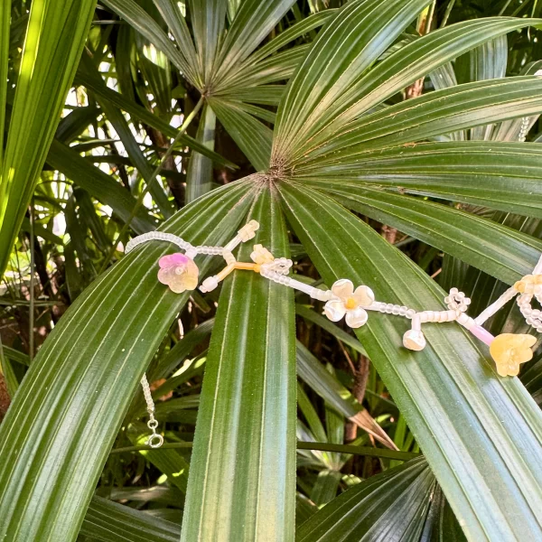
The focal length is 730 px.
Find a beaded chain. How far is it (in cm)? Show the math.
Pixel: (353, 297)
Opposite edges: (126, 250), (541, 319)
Size in the image = sqrt((541 - 126)^2 + (319 - 250)^2) = 421 px
Actual size ≈ 14.9 cm
Depth = focal length * actual size / size in the image = 730 * 14.9 / 421 = 25.8 cm
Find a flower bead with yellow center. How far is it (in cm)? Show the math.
Pixel: (349, 303)
Opposite edges: (324, 311), (374, 294)
Size in the image = sqrt((374 - 324)^2 + (311 - 294)^2) = 53 px
Actual size ≈ 1.8 cm
Depth = focal length * actual size / size in the image = 730 * 1.8 / 53 = 24.8 cm
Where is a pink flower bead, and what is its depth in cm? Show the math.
Pixel: (178, 272)
Opposite edges: (160, 258), (196, 285)
Size in the image = sqrt((196 - 160)^2 + (285 - 258)^2) = 45 px
Actual size ≈ 1.7 cm
Depth = focal length * actual size / size in the image = 730 * 1.7 / 45 = 27.6 cm
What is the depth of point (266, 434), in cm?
22.7
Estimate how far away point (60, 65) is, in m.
0.273
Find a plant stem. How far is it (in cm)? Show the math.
Pixel: (152, 181)
Opposite edges: (99, 273), (202, 96)
Size in the image = sqrt((202 - 99)^2 + (273 - 96)^2) = 205 px
Actual size ≈ 12.1 cm
Depth = focal length * actual size / size in the image = 730 * 12.1 / 205 = 43.1 cm
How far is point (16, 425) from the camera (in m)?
0.239
